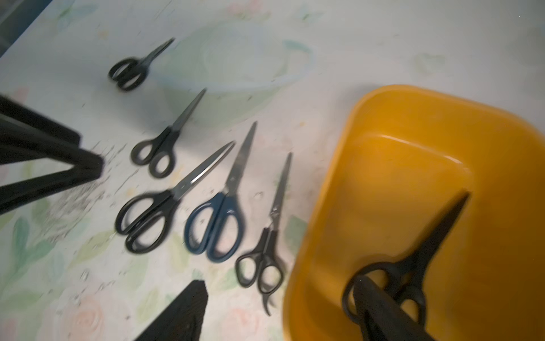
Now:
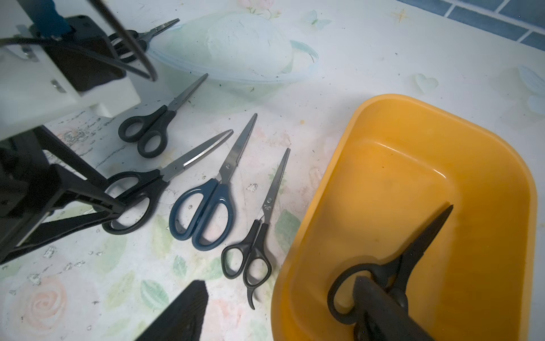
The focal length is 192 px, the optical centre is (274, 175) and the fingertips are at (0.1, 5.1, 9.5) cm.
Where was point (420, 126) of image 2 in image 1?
[423, 114]
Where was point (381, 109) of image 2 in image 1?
[381, 102]
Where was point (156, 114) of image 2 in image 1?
[162, 136]
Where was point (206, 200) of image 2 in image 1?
[216, 213]
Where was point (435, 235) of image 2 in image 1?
[451, 226]
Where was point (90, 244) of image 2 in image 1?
[117, 265]
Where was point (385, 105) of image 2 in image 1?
[384, 97]
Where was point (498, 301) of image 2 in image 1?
[520, 293]
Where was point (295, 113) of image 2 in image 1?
[294, 115]
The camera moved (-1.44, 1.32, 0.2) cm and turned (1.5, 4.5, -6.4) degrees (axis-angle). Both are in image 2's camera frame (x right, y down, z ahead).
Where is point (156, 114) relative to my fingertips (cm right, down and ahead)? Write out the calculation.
Match in image 1: (162, 136)
Lens distortion: small, but non-square pixels can throw off triangulation
Estimated depth: about 25.2 cm
Right of the camera: about -15.6 cm
Down from the camera: about -7.6 cm
From the fingertips = (right, down, depth) - fingertips = (-15.6, -7.6, 25.2) - (0.1, 5.1, 9.5) = (-15.7, -12.7, 15.7) cm
Between the fingers? no
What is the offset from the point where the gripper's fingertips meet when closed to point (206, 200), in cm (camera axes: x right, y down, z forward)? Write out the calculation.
Match in image 1: (216, 213)
Lens distortion: small, but non-square pixels can throw off triangulation
Estimated depth: about 21.6 cm
Right of the camera: about -7.6 cm
Down from the camera: about 2.6 cm
From the fingertips = (right, down, depth) - fingertips = (-7.6, 2.6, 21.6) - (0.1, 5.1, 9.5) = (-7.7, -2.5, 12.1) cm
Between the fingers? no
